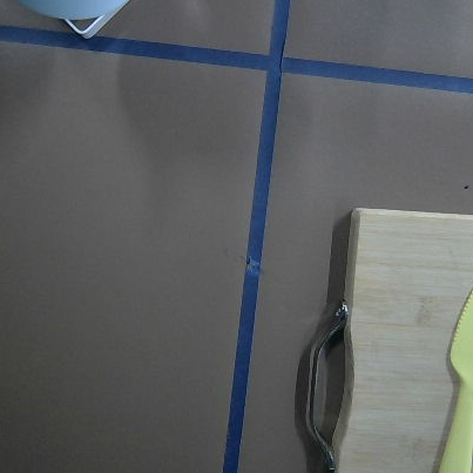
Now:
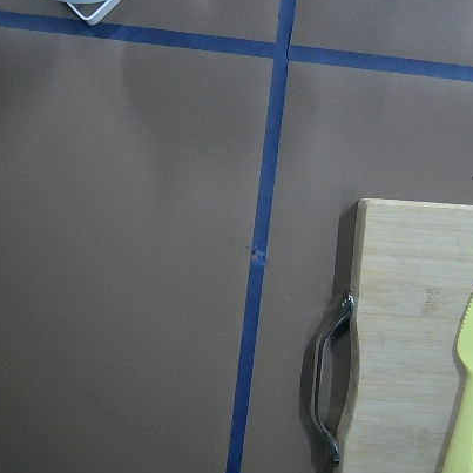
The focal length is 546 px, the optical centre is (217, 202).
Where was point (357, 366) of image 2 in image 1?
[351, 375]
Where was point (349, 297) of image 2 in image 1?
[343, 306]
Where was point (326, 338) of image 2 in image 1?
[321, 347]
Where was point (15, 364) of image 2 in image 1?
[11, 374]
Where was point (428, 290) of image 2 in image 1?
[421, 299]
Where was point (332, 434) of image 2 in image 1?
[328, 443]
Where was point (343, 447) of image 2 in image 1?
[338, 456]
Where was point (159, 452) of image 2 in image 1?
[154, 462]
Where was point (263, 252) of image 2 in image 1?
[257, 262]
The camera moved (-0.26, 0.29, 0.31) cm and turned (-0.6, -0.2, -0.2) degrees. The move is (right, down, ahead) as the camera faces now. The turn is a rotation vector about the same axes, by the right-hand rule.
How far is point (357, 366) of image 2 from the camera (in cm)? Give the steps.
Match in image 1: (351, 375)
Lens distortion: small
With the camera's turn undone = (351, 375) rotated by (0.6, 0.2, 0.2) degrees = (352, 369)
Shift in x = 352 - 357 = -5 px, too small to triangulate
Depth ≈ 34.5 cm
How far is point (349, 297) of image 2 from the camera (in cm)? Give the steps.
Match in image 1: (343, 306)
Lens distortion: small
With the camera's turn undone = (343, 306) rotated by (0.6, 0.2, 0.2) degrees = (344, 301)
Shift in x = 344 - 349 = -5 px, too small to triangulate
Depth ≈ 34.4 cm
